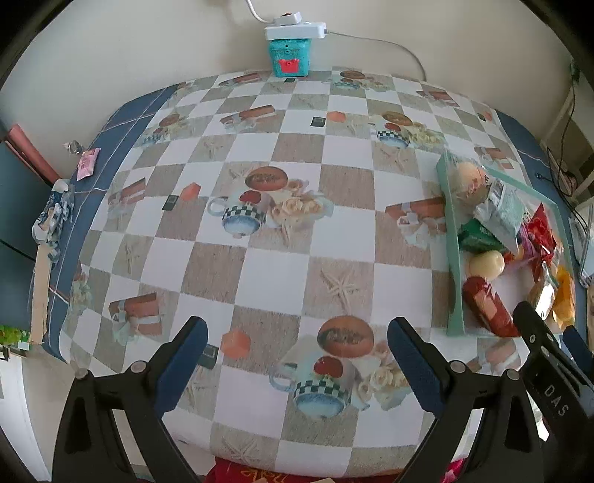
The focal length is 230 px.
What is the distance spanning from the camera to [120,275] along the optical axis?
9.36 inches

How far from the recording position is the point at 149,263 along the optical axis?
0.787 ft

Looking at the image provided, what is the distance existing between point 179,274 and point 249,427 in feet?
0.583

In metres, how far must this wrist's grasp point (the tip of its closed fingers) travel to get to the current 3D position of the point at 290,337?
0.081

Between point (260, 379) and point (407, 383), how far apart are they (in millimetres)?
139

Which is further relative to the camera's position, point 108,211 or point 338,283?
point 108,211

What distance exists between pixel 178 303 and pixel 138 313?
0.063 meters

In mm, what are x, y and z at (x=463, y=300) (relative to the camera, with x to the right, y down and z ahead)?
(179, 48, 192)

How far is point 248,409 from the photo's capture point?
0.175 meters

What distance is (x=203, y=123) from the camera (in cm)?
32.9

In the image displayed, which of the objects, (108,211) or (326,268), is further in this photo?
(108,211)

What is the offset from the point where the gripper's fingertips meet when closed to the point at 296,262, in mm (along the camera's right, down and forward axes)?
(0, -28, 96)

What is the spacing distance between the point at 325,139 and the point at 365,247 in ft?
0.549

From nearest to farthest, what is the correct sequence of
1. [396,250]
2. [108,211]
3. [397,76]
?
[396,250]
[108,211]
[397,76]

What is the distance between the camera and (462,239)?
19.3cm

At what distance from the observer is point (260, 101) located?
1.106 ft

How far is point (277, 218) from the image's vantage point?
246 millimetres

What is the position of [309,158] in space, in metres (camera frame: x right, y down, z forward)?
(0.017, -0.124, 0.274)

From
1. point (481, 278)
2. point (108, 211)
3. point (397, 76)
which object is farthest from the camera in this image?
point (397, 76)

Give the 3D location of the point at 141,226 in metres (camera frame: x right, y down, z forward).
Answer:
(-0.213, -0.040, 0.262)

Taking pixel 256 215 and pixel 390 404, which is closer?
pixel 390 404

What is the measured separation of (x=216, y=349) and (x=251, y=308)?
0.180ft

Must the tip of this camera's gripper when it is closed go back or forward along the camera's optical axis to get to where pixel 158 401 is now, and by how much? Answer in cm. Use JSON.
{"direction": "back", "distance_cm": 7.6}

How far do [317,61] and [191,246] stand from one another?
1.571 ft

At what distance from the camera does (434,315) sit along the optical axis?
19.4cm

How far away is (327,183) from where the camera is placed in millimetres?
258

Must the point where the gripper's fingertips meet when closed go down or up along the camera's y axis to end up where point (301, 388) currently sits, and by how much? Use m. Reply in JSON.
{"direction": "down", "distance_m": 0.085}
